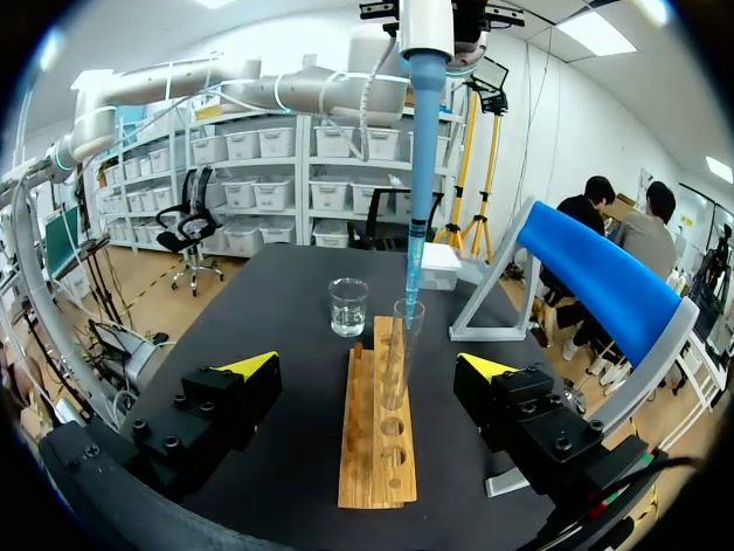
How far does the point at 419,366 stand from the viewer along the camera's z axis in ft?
1.193

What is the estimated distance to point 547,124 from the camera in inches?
66.08

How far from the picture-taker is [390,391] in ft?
0.666

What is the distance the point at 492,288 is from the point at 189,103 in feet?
8.595

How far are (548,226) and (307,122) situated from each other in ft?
5.777

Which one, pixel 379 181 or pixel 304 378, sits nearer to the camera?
pixel 304 378

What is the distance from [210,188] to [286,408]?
2140 mm

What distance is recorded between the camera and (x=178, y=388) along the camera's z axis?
0.264m

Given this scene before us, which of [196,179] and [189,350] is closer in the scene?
[189,350]

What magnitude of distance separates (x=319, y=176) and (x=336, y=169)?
181 millimetres

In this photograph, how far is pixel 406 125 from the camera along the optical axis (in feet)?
5.988

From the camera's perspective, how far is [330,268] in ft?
2.048

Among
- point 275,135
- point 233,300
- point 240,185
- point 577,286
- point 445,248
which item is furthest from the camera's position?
point 240,185

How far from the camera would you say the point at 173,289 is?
165.9cm

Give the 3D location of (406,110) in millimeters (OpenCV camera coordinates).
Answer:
(269, -1141, 1423)

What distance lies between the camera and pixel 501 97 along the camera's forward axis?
1.258 metres

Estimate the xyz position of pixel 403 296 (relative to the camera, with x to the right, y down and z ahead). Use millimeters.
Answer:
(80, 46, 535)
